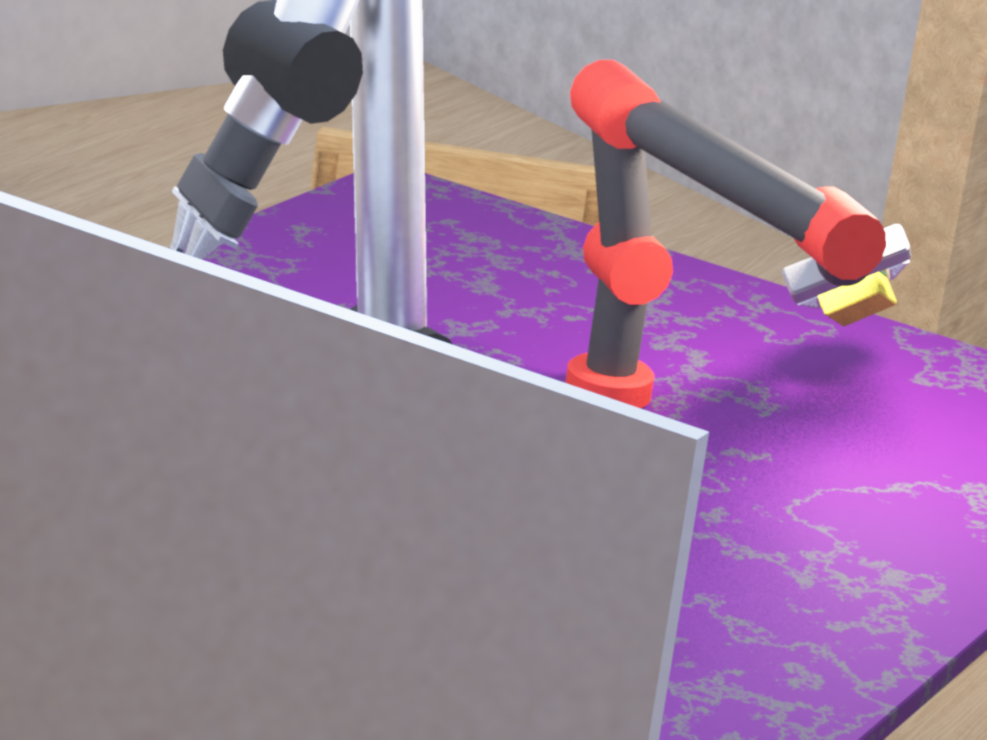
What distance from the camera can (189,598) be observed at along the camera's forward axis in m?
2.806

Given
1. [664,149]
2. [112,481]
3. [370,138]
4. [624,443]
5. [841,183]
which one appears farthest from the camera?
[841,183]

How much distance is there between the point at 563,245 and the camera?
166.43 inches

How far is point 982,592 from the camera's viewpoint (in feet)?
11.255

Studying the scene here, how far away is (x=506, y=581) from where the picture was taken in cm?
263.8

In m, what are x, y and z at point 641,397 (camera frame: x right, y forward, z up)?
(0.163, 3.751, -0.030)

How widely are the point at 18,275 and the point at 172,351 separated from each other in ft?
0.523

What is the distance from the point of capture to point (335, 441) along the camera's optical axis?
2686mm

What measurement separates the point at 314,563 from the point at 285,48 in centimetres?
61.4

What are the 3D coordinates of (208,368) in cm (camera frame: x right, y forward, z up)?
(-22.9, 273.1, 0.1)

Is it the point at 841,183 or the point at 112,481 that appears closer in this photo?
the point at 112,481

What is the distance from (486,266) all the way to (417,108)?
82.0cm

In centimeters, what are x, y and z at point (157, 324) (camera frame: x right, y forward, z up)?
(-27.2, 274.5, 3.7)

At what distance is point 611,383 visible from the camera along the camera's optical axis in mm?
3733

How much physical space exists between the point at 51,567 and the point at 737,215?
4.510 meters

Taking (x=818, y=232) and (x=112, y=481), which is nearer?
(x=112, y=481)

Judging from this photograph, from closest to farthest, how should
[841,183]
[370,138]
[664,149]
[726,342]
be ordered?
[370,138] < [664,149] < [726,342] < [841,183]

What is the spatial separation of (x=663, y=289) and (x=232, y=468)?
105.6cm

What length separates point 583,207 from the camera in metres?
4.761

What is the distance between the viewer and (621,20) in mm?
7472

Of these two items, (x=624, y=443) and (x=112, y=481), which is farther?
(x=112, y=481)

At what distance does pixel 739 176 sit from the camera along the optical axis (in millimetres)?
3561

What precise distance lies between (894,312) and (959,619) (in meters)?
1.989
